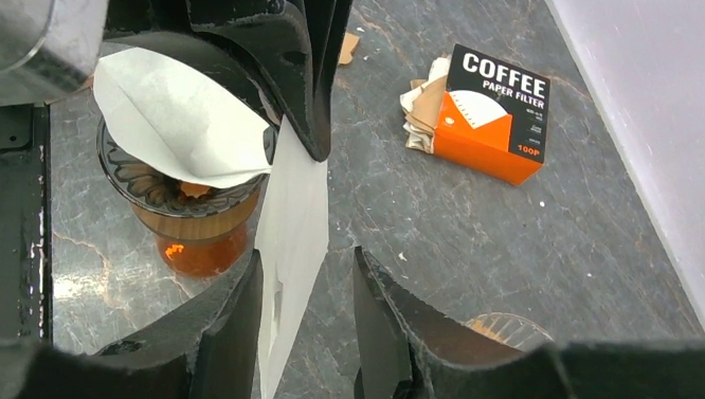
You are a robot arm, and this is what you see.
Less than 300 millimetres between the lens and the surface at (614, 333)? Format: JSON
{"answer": false}

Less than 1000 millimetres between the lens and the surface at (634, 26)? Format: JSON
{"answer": true}

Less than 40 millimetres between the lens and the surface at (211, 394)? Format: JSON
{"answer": false}

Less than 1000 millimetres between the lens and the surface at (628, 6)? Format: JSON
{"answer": true}

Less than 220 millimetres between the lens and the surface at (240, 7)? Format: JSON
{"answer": true}

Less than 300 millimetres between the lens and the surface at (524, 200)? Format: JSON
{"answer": false}

